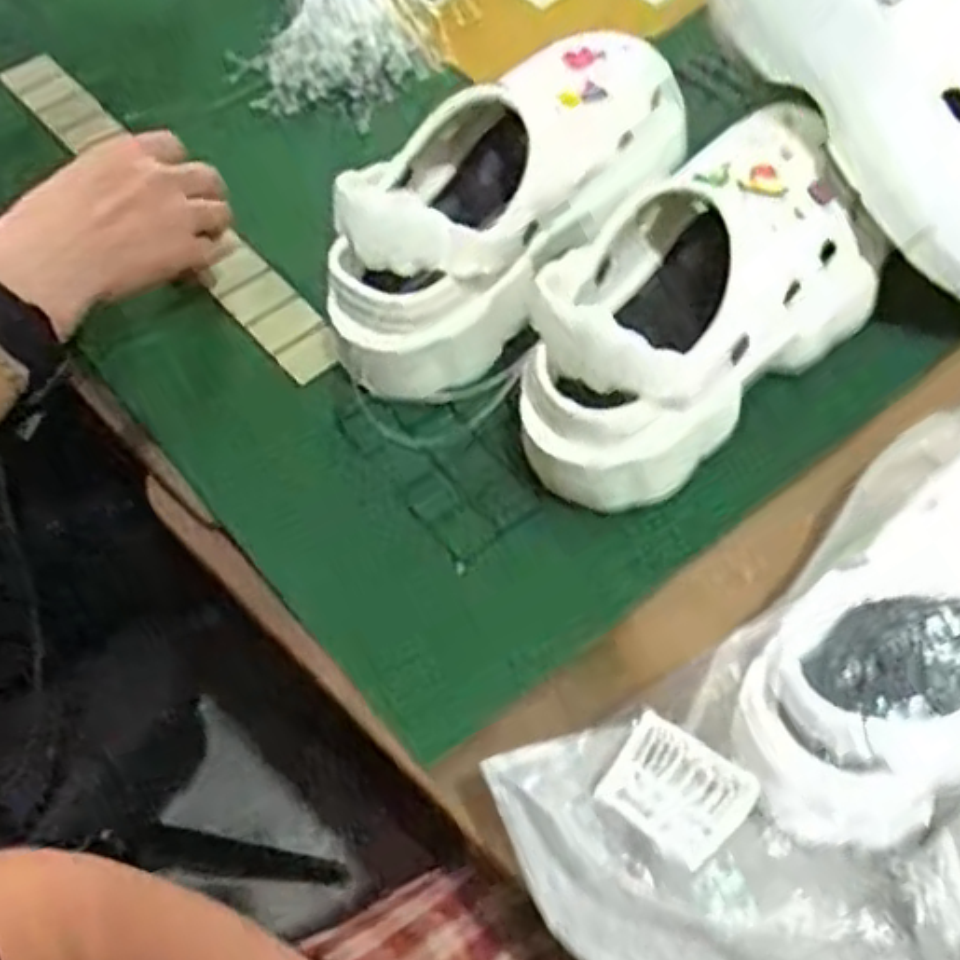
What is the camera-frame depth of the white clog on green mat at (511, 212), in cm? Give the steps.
Opposite edges: (652, 46), (347, 376)
Physical size parallel to the image plane ≈ 25.3 cm
Apparent size = √((652 − 347)² + (376 − 46)²) = 449 px
Focal length ≈ 1090 px
Distance = focal length × physical size ÷ apparent size = 1090 × 25.3 ÷ 449 = 61.4 cm
